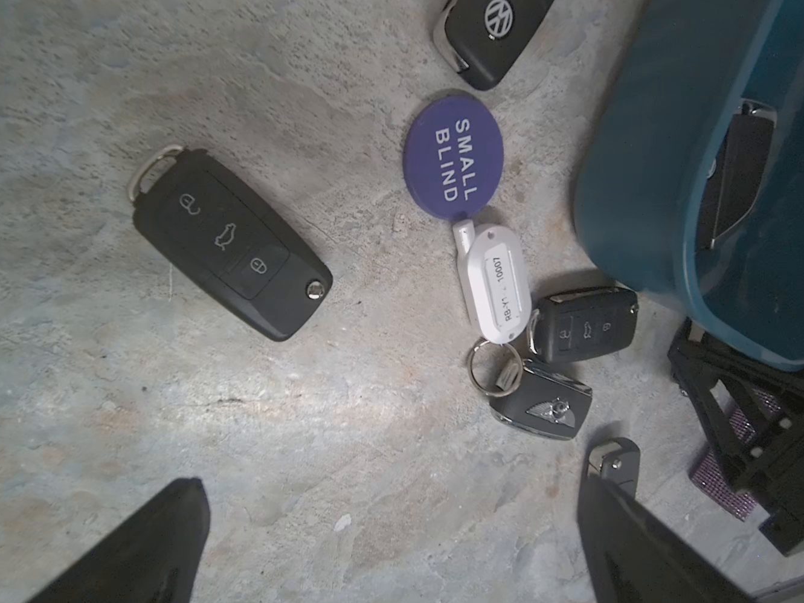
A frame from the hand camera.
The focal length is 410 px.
Operator: Along the line the hand is pointing, how far ahead of the fingertips does the purple disc lie? Give it in mm.
Robot: Approximately 105 millimeters
Operator: Tell me how much farther the gripper must advance to line up with the black flip fob at x=202, y=217. Give it in mm.
Robot: Approximately 54 millimeters
Operator: How far should you strafe to line up with the black flip fob at x=202, y=217? Give it in mm.
Robot: 59 millimeters to the left
